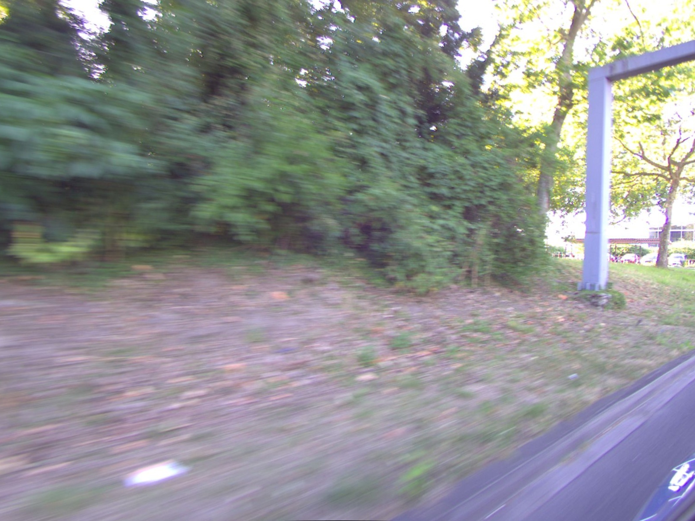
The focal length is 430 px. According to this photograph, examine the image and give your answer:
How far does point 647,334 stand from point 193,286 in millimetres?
7540

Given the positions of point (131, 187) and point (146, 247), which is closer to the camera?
point (131, 187)

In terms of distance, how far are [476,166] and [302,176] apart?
15.8 ft

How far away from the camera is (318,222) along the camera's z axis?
6275 millimetres

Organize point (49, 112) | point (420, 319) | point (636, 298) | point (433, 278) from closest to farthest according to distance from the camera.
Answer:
1. point (49, 112)
2. point (420, 319)
3. point (433, 278)
4. point (636, 298)

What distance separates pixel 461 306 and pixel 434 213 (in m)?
2.44

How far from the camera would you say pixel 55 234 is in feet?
14.0

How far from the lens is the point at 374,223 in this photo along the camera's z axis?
26.9ft

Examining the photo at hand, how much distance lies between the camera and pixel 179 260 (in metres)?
5.61

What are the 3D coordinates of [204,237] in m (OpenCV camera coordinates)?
(-2.12, -0.33, 6.38)

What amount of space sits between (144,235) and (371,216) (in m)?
3.87

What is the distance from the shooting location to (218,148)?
17.1 feet

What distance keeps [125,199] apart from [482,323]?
5533 mm

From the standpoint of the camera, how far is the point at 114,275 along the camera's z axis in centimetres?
493

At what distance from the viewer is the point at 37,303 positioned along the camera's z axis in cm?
413

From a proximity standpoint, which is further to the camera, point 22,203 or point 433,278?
point 433,278

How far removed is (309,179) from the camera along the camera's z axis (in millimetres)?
6332

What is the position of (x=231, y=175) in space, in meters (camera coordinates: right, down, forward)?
(-1.34, -0.95, 4.96)

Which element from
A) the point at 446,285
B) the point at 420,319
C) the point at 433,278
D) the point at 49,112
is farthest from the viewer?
the point at 446,285

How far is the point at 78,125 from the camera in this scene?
3.93m

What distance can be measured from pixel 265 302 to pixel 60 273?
2.23 metres

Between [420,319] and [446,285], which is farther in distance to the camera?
[446,285]

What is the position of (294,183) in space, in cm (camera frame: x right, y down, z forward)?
(-81, -113, 650)
